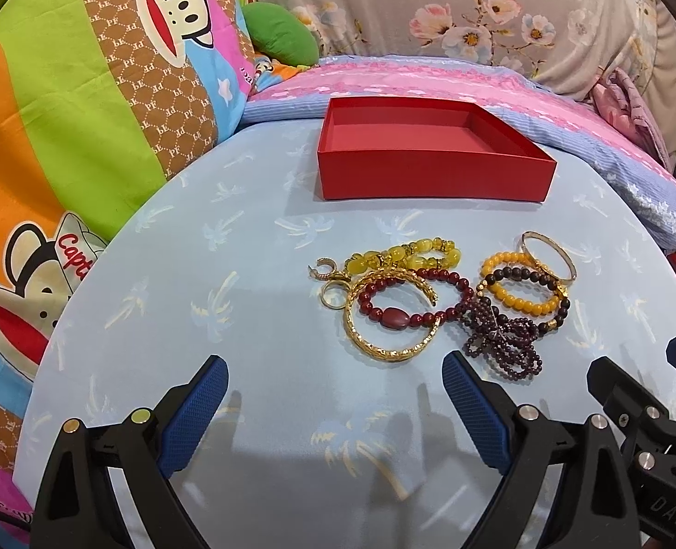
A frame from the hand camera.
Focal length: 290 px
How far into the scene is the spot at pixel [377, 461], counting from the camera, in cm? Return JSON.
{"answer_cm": 11.2}
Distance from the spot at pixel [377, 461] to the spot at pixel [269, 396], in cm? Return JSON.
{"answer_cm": 6.5}
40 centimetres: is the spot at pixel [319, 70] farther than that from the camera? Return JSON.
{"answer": true}
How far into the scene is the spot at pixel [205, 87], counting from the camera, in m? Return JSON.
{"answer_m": 0.342}
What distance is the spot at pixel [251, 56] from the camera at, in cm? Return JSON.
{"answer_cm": 51.5}
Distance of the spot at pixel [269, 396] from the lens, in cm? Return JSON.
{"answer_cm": 13.9}
